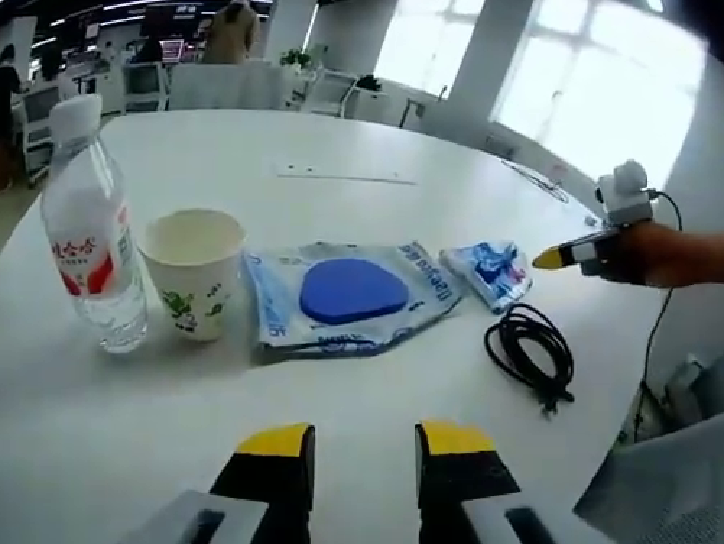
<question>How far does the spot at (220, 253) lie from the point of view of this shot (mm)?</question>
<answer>Close to 199 millimetres.</answer>
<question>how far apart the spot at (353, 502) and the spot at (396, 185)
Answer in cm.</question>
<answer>It's about 52.5 centimetres.</answer>
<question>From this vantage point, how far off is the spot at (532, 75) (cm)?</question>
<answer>208.0 centimetres or so.</answer>
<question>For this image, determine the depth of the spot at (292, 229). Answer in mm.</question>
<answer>That's 355 millimetres.</answer>
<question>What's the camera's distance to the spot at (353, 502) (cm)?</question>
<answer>The depth is 14.3 centimetres.</answer>
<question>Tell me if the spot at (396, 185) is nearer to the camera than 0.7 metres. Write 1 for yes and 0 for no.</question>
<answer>1</answer>
